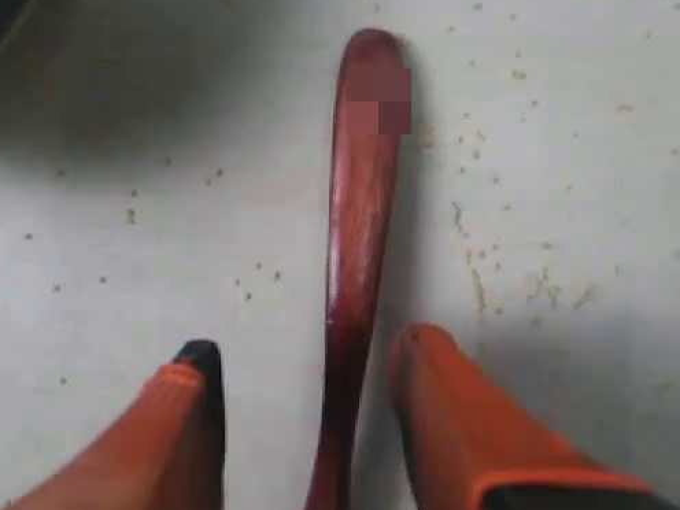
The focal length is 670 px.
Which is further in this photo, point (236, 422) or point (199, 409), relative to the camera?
point (236, 422)

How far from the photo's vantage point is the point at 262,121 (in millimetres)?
151

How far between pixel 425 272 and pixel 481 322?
0.054 ft

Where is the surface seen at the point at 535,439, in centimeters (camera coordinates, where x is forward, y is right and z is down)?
(8.4, 2.3, 2.2)

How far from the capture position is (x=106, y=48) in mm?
152

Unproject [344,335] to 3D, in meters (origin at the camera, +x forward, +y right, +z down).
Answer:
(0.142, 0.001, 0.017)

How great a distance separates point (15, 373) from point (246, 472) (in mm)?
59

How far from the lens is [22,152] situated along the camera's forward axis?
15.5cm

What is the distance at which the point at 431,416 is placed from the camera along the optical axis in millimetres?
101

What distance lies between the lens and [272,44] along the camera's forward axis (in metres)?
0.150

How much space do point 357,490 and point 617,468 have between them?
0.056 m

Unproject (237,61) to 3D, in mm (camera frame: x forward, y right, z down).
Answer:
(151, -23, -44)

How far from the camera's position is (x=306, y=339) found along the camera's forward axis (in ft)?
0.509

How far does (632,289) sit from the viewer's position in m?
0.151

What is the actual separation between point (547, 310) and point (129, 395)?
9.6 cm

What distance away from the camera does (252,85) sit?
0.495 ft

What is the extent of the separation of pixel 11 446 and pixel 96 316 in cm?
3.7

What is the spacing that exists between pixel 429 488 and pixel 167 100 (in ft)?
0.327

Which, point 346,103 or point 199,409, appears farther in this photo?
point 346,103

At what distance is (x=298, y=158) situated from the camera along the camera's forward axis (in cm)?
15.2

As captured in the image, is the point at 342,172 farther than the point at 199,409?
Yes
